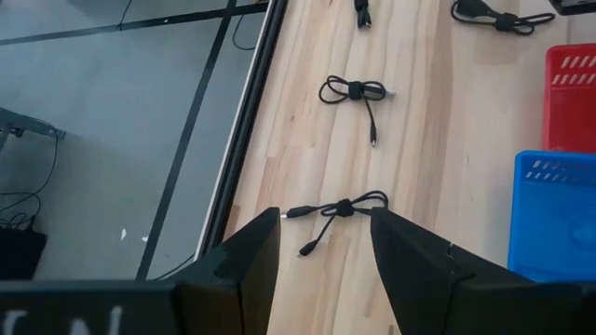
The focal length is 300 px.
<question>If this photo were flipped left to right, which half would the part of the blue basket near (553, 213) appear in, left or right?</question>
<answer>left</answer>
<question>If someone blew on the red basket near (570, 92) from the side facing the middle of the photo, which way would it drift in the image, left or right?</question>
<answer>right</answer>
